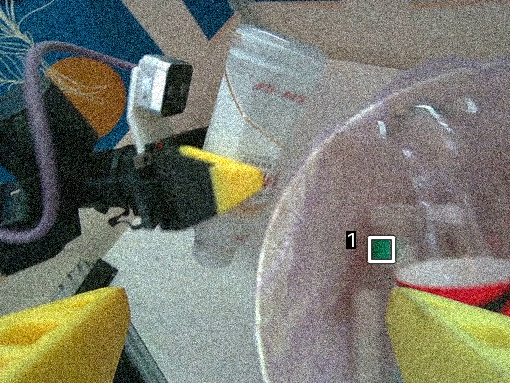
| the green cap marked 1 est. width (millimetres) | 16 |
